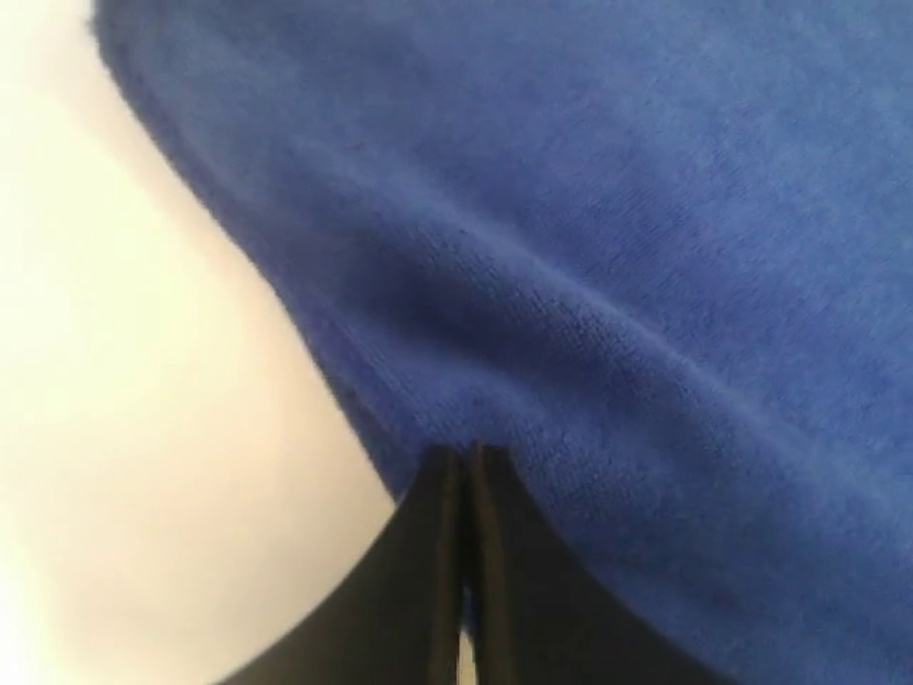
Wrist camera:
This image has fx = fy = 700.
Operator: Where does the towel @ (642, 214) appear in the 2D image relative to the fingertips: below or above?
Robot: above
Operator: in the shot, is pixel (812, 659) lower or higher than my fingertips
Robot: lower
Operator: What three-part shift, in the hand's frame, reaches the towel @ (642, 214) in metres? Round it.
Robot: right: 0.04 meters, up: 0.04 meters, forward: 0.04 meters
